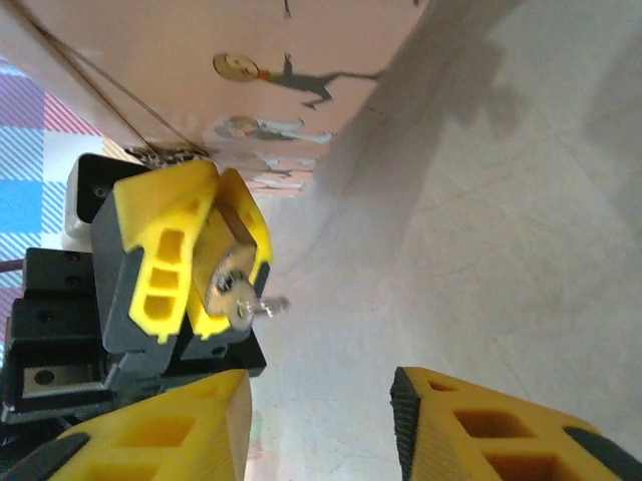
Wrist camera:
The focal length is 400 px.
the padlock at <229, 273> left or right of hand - Left
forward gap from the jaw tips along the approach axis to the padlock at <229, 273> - 4.0cm
